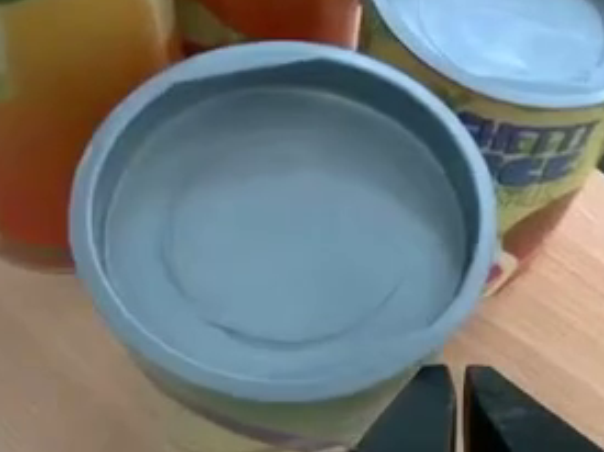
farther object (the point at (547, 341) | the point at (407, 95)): the point at (547, 341)
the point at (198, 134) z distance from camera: 12.4 centimeters
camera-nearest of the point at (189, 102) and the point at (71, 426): the point at (189, 102)
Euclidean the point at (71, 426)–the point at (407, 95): 11.7 centimeters
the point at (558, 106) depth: 12.5 centimeters
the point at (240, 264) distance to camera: 11.2 centimeters
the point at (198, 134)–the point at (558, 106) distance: 6.3 centimeters
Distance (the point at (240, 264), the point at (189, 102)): 3.1 centimeters
